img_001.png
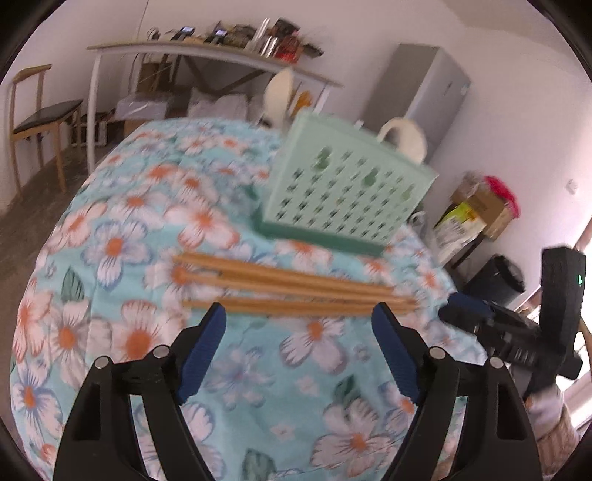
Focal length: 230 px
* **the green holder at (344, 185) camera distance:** 22.2 cm
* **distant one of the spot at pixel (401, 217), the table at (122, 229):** The spot at pixel (401, 217)
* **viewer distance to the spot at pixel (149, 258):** 15.7 cm
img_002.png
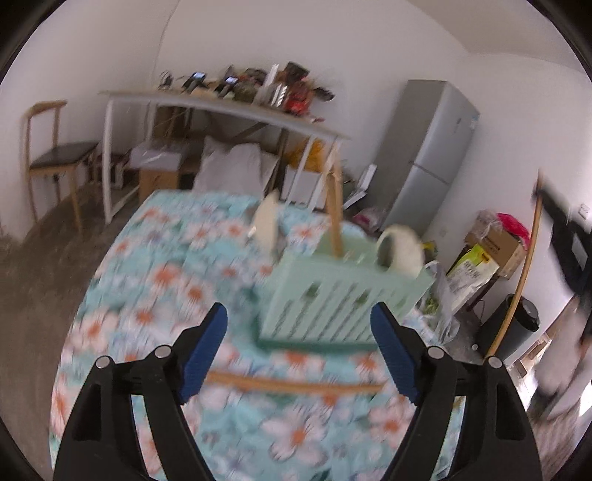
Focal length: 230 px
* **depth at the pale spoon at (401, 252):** 23.0 cm
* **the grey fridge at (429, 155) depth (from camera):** 163.4 cm
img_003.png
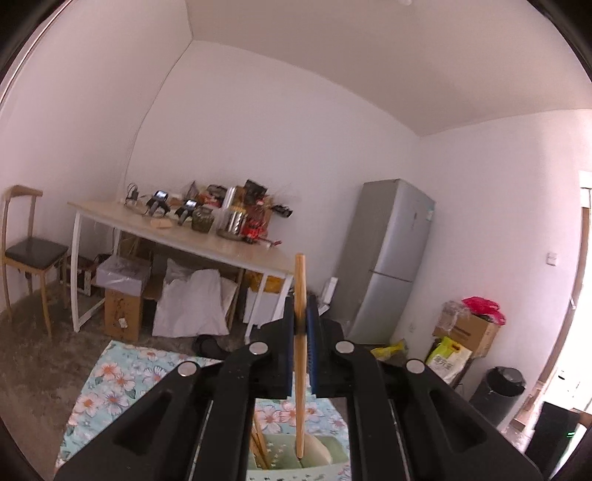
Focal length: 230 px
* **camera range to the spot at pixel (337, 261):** 245.6 cm
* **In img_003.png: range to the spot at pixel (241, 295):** 185.2 cm
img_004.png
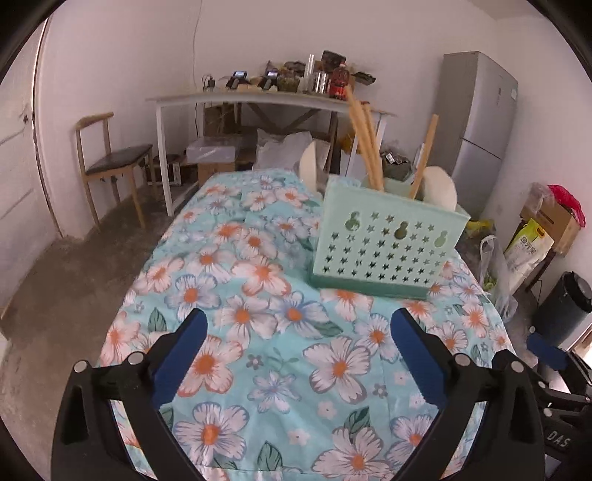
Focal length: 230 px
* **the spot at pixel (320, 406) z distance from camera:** 17.1 cm
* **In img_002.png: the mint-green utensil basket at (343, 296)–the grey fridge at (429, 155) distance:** 200.9 cm
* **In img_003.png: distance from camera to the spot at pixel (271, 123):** 204.5 cm
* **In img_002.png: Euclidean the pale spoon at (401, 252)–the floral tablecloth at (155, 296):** 28.8 cm
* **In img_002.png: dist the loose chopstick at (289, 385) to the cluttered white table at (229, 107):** 93.8 cm
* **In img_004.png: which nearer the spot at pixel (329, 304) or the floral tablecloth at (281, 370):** The floral tablecloth at (281, 370)
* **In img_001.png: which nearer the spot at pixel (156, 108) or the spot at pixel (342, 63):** The spot at pixel (156, 108)
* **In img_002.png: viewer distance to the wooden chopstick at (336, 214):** 23.2 cm
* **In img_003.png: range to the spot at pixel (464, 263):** 167.0 cm
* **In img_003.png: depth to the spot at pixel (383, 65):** 157.3 cm
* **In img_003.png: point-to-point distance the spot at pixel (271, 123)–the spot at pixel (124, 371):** 230.2 cm
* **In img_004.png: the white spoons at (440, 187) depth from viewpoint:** 21.5 cm
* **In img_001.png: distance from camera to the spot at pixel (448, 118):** 157.8 cm
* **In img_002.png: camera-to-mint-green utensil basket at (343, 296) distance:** 22.3 cm
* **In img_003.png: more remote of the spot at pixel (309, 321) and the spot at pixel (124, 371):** The spot at pixel (124, 371)
